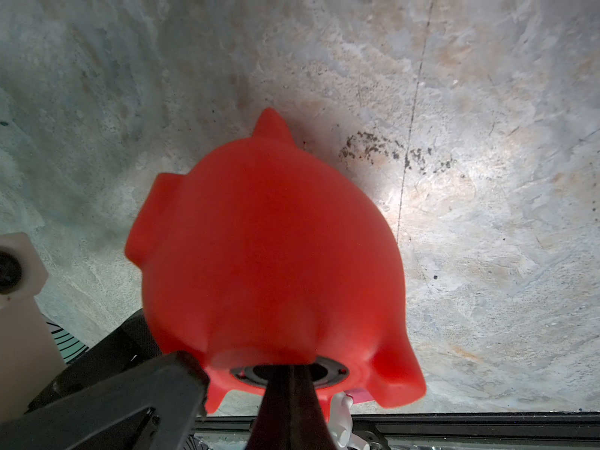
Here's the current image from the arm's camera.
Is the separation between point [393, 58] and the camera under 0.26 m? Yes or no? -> Yes
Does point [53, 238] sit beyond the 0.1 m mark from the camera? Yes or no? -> Yes
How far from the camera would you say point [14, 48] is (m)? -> 0.140 m
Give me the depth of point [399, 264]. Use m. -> 0.100 m
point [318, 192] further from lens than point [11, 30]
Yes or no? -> No
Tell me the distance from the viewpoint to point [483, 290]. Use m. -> 0.177 m
